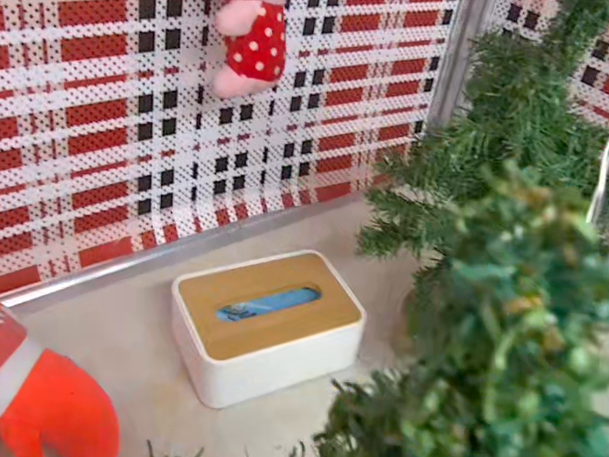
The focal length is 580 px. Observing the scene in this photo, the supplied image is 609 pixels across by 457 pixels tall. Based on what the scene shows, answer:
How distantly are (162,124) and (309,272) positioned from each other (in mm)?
241

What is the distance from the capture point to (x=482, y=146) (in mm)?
515

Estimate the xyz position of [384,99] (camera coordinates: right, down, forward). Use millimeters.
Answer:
(124, -186, 913)

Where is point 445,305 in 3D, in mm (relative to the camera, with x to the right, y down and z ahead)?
(23, 12, 96)

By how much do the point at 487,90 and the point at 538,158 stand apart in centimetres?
7.9

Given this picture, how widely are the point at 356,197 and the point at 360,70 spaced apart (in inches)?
7.53

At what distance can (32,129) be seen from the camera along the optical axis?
602mm

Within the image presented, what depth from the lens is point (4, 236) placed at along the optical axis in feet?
2.12

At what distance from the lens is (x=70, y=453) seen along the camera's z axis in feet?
1.56

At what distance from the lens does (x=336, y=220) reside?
849 millimetres

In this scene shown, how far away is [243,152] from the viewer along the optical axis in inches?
31.57

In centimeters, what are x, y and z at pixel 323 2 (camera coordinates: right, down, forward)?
(2.4, -26.5, 74.4)

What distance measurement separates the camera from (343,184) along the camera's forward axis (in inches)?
36.96

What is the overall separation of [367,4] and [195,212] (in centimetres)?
34.9

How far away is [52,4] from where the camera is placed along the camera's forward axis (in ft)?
1.80

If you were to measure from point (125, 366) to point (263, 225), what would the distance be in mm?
306

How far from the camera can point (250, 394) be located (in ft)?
1.87
